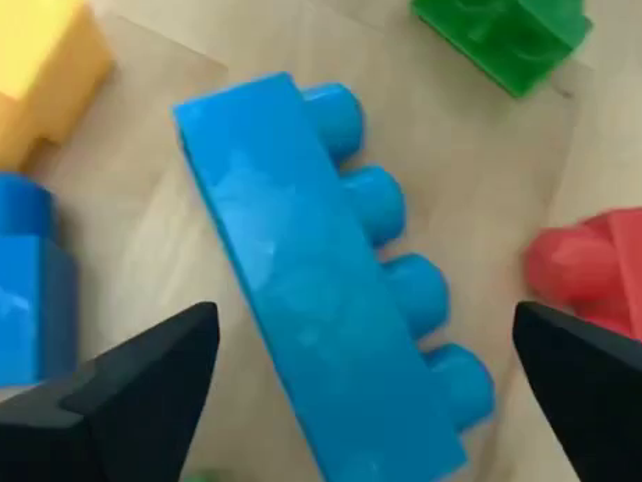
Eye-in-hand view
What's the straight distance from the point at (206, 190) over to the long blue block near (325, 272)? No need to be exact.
0.04 metres
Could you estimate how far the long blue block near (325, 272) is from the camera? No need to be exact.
0.13 metres
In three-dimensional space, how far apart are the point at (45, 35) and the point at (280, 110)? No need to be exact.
0.07 metres
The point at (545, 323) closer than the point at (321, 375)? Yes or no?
yes
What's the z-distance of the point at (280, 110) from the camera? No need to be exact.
0.13 metres
